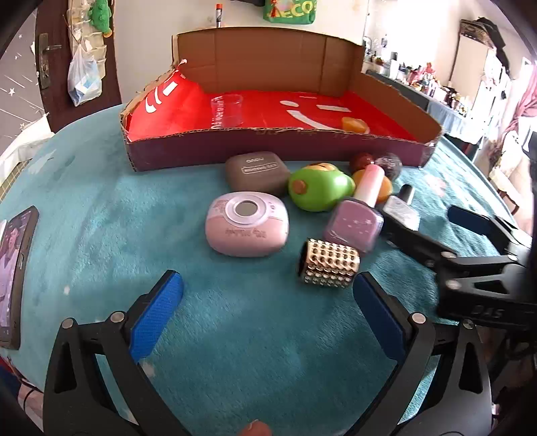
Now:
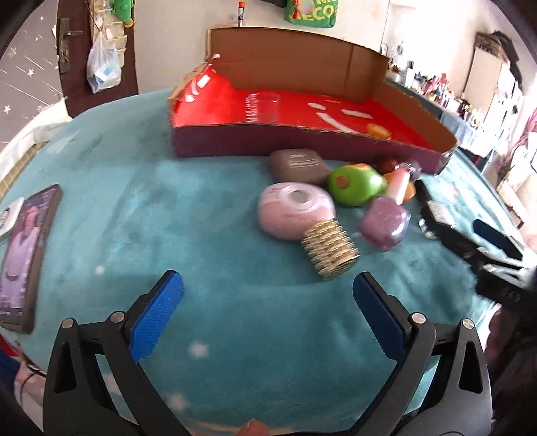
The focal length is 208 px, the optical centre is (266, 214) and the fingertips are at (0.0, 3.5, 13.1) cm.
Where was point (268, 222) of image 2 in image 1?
[213, 238]
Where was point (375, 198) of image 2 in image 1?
[341, 201]
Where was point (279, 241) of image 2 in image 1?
[227, 258]
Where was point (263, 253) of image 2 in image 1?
[211, 271]
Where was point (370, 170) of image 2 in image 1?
[333, 170]
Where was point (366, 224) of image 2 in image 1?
[330, 232]
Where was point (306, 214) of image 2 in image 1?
[251, 229]
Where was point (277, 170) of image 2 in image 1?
[231, 178]
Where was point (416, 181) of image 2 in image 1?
[397, 176]
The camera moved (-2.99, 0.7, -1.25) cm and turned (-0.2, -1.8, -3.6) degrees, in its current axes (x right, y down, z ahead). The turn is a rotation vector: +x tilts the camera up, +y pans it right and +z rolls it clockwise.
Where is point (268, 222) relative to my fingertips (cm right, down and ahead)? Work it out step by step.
In image 1: (213, 238)
Lens distortion: small
With the camera's turn undone = (213, 238) rotated by (0.2, 1.8, 3.6) degrees = (219, 234)
Disparity in x = 219 − 268 = -49 px
Pixels from centre = 219 − 266 = -47 px
Depth = (focal length × move right − pixels from centre × move ahead) / disparity = (208 × (-2.99) − (-47) × (-1.25)) / (-49) = (-621.92 − 58.75) / (-49) = -680.67 / (-49) = 13.9 cm
Right of the camera = (x − centre x) × depth / focal length = (268 − 266) × 13.9 / 208 = 0.1 cm
Down from the camera = (y − centre y) × depth / focal length = (222 − 214) × 13.9 / 208 = 0.5 cm
From the fingertips = (right, down, depth) − fingertips = (0.1, 0.5, 13.9) − (0.0, 3.5, 13.1) = (0.1, -3.0, 0.8) cm
Would the fingertips close on that exact spot? no
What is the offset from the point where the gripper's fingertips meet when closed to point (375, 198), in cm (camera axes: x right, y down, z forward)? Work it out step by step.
In image 1: (341, 201)
Lens distortion: too large to triangulate
Estimated depth ≈ 14.7 cm
Right of the camera ≈ 8.6 cm
Down from the camera ≈ -1.3 cm
From the fingertips = (right, down, depth) − fingertips = (8.6, -1.3, 14.7) − (0.0, 3.5, 13.1) = (8.6, -4.8, 1.6) cm
Would the fingertips close on that exact spot? no
